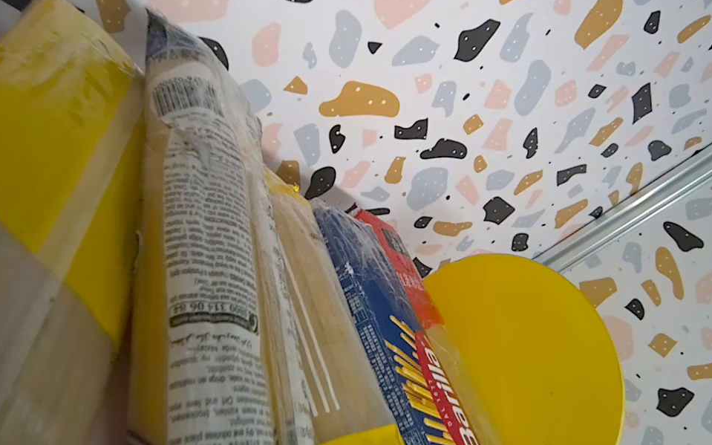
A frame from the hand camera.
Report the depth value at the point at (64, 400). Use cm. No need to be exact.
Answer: about 13 cm
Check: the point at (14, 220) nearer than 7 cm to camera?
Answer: no
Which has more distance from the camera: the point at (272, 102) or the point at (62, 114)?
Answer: the point at (272, 102)
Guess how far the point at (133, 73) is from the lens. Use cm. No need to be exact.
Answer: about 23 cm
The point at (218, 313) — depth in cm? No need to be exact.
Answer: about 17 cm
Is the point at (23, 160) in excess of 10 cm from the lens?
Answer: yes
